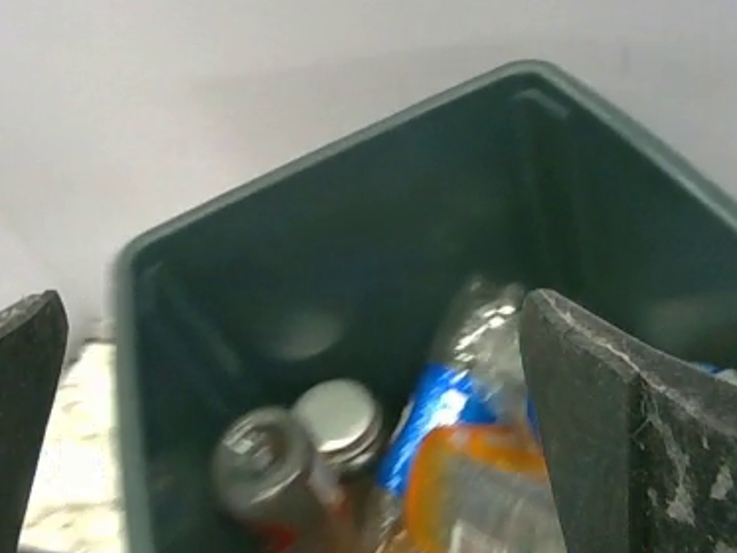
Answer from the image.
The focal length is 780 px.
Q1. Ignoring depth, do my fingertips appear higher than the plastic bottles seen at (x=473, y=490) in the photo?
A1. Yes.

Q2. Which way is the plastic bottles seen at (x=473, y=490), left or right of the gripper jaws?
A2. Right.

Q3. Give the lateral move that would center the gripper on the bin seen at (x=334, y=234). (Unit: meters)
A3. Right 0.015m.

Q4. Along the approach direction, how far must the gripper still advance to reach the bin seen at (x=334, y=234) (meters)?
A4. 0.204m.

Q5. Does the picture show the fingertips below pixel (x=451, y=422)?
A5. No.

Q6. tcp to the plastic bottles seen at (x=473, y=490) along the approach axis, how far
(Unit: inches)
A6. 1.9in.

